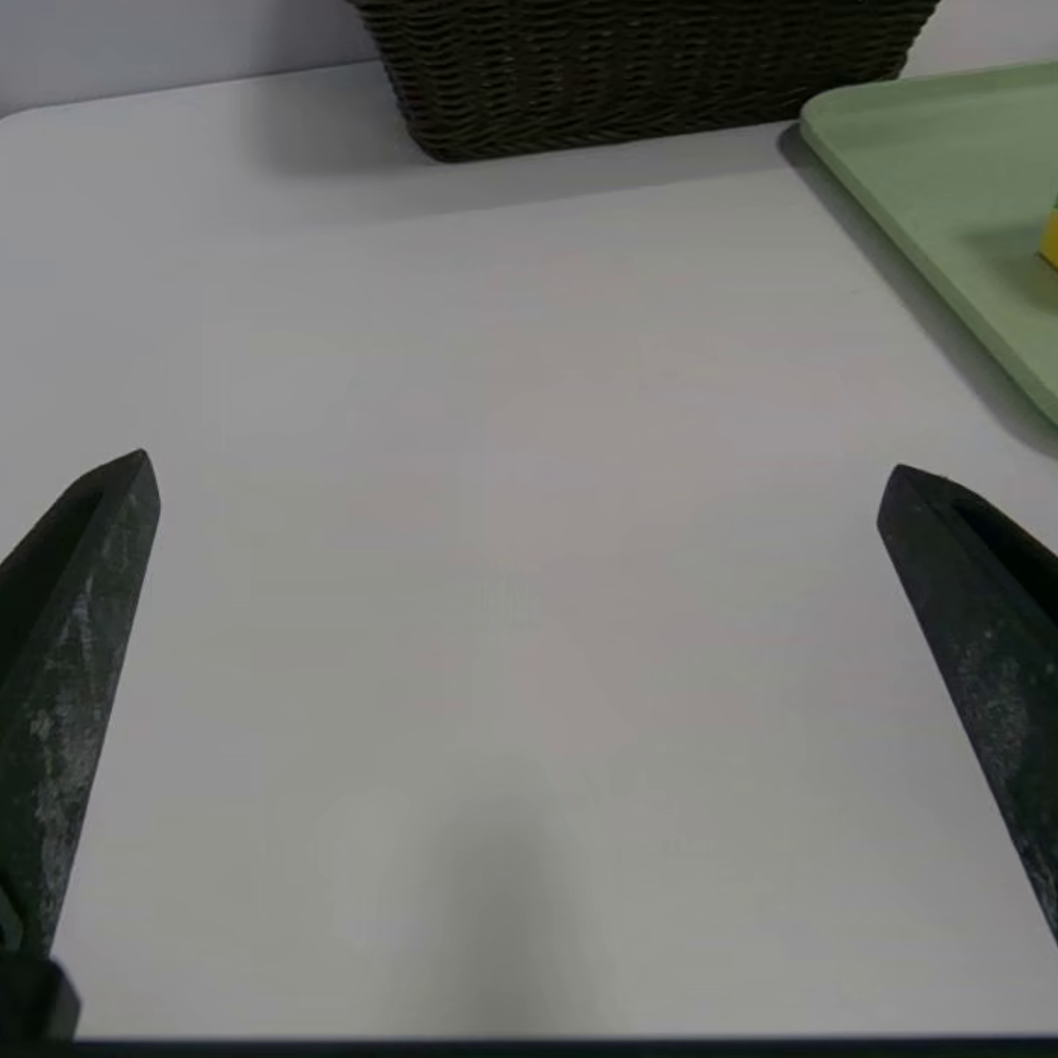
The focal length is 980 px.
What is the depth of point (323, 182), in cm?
47.1
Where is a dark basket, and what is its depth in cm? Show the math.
Position in the image: (541, 56)
Edges: (385, 64), (901, 64)
Apparent size = 901 − 385 = 516 px
True size ≈ 24.0 cm
Distance = focal length × true size ÷ apparent size = 980 × 24.0 ÷ 516 = 45.6 cm
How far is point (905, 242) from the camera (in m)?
0.357
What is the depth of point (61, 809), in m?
0.089
